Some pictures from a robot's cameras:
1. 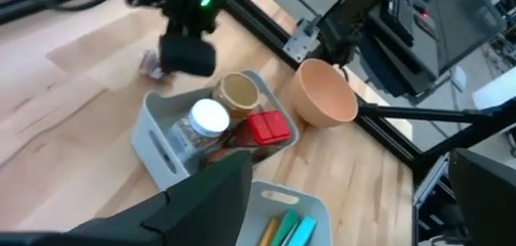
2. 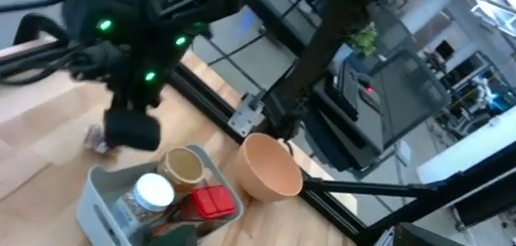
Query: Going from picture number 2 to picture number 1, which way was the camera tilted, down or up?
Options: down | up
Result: down
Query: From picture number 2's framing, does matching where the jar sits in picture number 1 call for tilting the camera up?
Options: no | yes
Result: no
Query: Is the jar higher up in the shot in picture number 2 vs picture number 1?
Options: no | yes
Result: no
